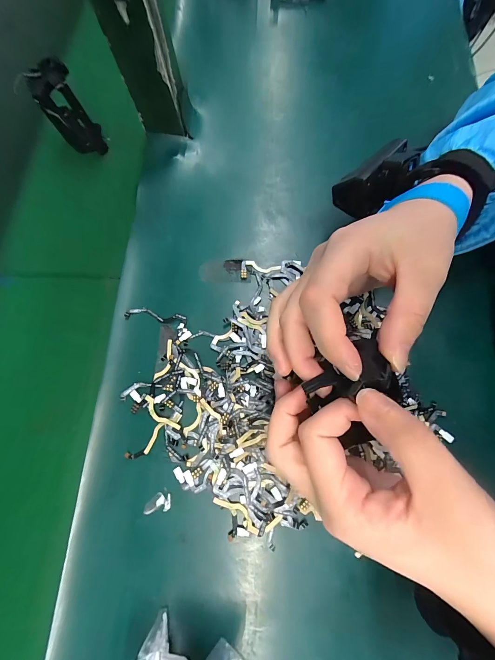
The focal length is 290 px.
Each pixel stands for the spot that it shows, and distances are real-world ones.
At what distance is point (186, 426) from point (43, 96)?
0.328 meters

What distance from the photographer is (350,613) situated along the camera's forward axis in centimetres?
19.3

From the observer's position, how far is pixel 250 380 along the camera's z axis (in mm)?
227

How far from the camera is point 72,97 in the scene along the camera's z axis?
0.881 feet

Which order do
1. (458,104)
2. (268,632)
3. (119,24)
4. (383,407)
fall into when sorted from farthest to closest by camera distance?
(458,104) > (119,24) > (268,632) > (383,407)

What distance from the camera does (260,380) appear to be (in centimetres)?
22.6

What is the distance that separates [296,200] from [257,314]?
127 mm

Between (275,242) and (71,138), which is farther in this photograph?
(71,138)

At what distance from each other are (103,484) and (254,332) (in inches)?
6.40

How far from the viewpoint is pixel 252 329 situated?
243mm

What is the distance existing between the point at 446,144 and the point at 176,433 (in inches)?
11.70

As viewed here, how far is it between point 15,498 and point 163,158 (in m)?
0.425

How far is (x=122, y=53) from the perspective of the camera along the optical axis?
9.13 inches

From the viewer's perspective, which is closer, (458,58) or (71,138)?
(71,138)

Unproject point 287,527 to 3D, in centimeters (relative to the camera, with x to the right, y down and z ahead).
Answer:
(2.8, 13.9, 20.4)

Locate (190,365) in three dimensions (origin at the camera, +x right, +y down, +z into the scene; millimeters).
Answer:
(-47, 29, 239)

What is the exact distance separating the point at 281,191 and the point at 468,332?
21.8 centimetres

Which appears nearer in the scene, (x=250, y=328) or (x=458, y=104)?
(x=250, y=328)

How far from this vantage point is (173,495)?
0.214 metres

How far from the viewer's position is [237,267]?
265 millimetres

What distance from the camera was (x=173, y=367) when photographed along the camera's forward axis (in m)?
0.237

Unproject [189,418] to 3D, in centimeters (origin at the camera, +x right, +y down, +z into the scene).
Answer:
(-4.5, 7.0, 22.6)

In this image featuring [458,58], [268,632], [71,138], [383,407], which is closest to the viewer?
[383,407]
